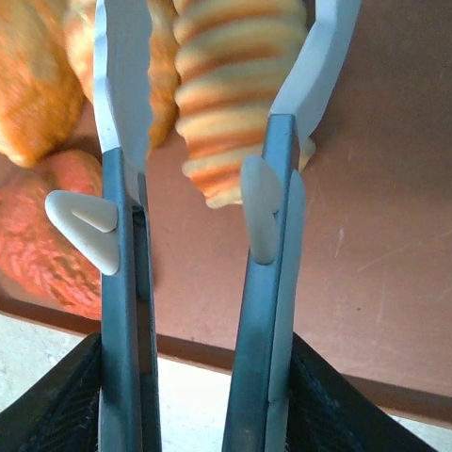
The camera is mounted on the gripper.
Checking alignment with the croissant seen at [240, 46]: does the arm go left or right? Right.
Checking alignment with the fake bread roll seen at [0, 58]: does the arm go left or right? Left.
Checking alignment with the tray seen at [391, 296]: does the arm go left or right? Right.
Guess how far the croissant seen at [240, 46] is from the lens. 16.2 centimetres.
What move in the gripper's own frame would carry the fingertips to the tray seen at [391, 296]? 9.7 centimetres to the right, 4.0 centimetres down, 7.2 centimetres forward.
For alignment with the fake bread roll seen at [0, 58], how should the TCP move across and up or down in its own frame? 10.7 centimetres to the left, 6.0 centimetres up.
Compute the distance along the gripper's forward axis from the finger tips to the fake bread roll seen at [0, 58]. 15.2 centimetres.
